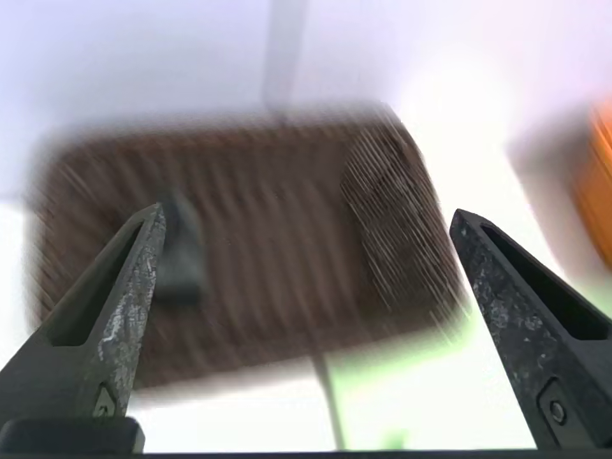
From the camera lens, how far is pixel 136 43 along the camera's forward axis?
0.865 ft

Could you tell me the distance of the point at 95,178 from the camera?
333 millimetres

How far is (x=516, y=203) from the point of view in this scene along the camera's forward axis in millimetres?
478

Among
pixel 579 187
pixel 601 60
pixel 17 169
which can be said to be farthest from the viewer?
pixel 579 187

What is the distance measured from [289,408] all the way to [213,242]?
0.164 m

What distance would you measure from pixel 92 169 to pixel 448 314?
30.1cm

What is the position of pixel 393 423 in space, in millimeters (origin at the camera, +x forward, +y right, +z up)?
(356, 75, -167)

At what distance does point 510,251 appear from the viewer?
0.102 meters

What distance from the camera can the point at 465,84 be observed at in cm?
37.6

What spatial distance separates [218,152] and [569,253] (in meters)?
0.383

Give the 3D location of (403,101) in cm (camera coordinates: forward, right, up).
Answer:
(38.0, 8.8, 11.7)

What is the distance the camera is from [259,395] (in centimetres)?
34.9

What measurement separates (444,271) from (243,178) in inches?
7.81

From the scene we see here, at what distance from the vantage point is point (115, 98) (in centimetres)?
30.3

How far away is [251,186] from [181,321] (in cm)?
14.4

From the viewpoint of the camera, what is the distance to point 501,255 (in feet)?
0.328

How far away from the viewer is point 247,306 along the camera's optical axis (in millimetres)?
371

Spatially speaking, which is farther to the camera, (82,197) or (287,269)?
(287,269)

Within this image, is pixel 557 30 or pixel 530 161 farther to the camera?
pixel 530 161

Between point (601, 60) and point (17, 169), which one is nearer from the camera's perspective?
point (17, 169)

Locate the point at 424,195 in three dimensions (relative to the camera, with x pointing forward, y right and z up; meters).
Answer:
(0.337, 0.094, 0.027)

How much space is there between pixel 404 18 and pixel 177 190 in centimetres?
24.0

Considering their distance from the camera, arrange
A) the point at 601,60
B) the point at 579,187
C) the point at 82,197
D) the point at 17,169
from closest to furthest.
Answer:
the point at 82,197
the point at 17,169
the point at 601,60
the point at 579,187
